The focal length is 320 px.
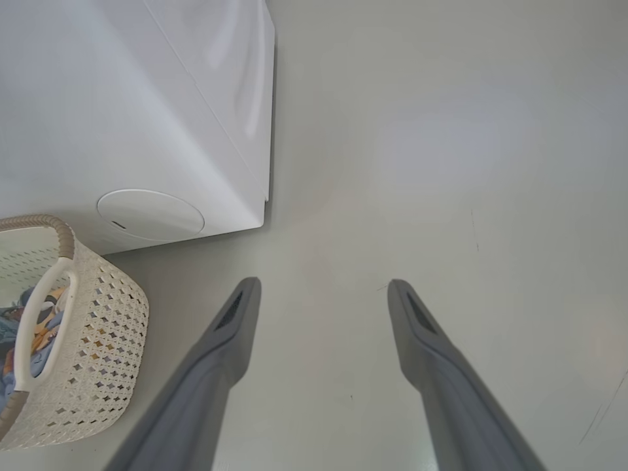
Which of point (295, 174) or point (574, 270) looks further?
point (295, 174)

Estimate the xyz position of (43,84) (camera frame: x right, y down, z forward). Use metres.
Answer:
(-0.170, -0.095, 0.195)

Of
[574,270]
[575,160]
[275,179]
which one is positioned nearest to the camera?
[574,270]

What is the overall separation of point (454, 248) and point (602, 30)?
0.38 m

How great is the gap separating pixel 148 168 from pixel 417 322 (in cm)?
26.6

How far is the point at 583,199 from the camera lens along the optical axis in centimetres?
31.3

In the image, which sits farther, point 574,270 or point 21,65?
point 574,270

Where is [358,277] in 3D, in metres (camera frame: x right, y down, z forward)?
(0.046, 0.043, 0.339)

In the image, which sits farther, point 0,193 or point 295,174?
point 295,174

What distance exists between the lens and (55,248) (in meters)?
0.35

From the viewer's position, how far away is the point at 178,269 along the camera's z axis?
405 millimetres

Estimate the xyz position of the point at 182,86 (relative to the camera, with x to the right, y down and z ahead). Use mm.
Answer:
(-101, -115, 245)

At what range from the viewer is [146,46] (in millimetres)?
208

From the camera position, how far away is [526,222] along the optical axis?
318 millimetres

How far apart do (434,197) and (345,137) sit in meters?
0.15

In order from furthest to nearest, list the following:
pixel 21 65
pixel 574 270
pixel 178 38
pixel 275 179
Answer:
1. pixel 275 179
2. pixel 574 270
3. pixel 178 38
4. pixel 21 65

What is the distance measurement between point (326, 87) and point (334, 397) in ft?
1.39

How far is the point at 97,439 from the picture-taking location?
13.06 inches

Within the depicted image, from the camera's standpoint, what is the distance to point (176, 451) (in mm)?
51

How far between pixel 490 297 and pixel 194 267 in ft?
1.07

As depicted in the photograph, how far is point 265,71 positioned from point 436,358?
0.50 meters

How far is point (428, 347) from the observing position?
75 mm

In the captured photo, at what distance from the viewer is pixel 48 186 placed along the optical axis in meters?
0.29
